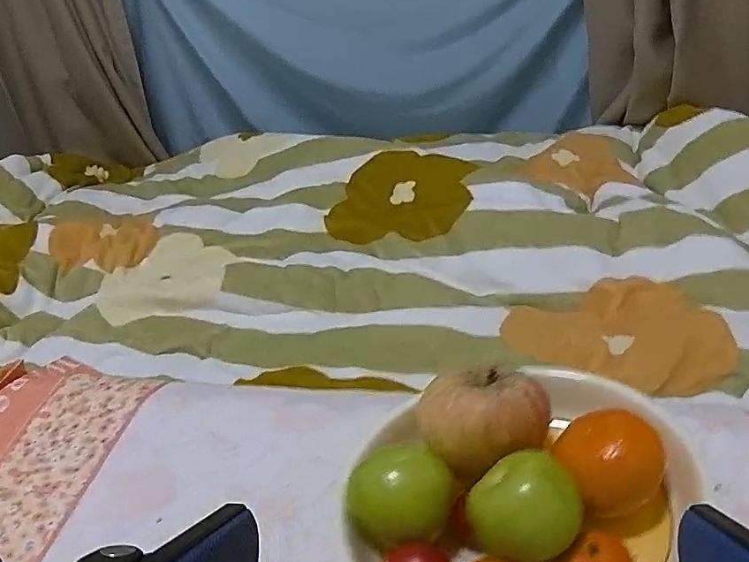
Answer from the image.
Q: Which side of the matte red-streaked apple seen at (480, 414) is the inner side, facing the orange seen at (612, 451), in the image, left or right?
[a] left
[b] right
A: b
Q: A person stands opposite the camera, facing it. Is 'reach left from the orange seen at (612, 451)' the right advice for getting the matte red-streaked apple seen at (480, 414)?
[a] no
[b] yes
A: a
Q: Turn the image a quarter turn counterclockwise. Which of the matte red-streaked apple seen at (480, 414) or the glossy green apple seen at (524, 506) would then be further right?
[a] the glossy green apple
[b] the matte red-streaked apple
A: a
